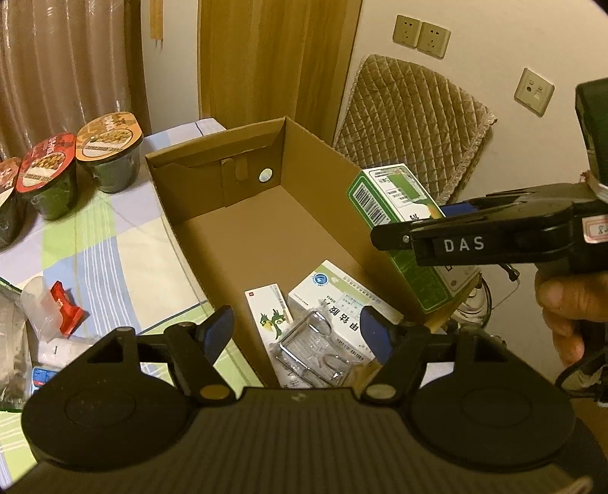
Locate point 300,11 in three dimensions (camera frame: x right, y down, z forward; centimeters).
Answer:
(0.4, -57.4, 53.2)

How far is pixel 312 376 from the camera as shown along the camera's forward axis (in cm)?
23.7

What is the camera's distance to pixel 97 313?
27.3 cm

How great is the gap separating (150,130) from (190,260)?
121.4cm

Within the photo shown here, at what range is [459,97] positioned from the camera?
504 mm

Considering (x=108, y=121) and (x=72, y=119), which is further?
(x=72, y=119)

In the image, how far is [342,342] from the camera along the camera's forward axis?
26.3 centimetres

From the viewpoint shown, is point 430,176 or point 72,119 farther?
point 72,119

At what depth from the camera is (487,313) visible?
1.676 ft

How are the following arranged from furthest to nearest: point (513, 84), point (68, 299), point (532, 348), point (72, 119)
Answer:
1. point (72, 119)
2. point (532, 348)
3. point (513, 84)
4. point (68, 299)

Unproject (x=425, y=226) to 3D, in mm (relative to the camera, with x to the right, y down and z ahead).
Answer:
(64, -8, 135)

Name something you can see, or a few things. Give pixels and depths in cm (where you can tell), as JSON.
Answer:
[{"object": "red packet", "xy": [67, 308], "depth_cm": 24.8}, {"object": "green-and-white spray carton", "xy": [384, 194], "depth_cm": 18.6}, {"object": "white medicine box", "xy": [334, 296], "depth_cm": 30.5}, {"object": "clear cup", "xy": [38, 308]}, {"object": "open cardboard box", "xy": [247, 182], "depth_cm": 41.1}]

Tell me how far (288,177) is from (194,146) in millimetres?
162

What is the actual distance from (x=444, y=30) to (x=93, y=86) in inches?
53.21

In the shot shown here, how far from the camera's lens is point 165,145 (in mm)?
517

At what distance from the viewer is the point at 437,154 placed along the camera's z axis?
23.75 inches

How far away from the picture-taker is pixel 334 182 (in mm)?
347

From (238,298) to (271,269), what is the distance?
0.06m
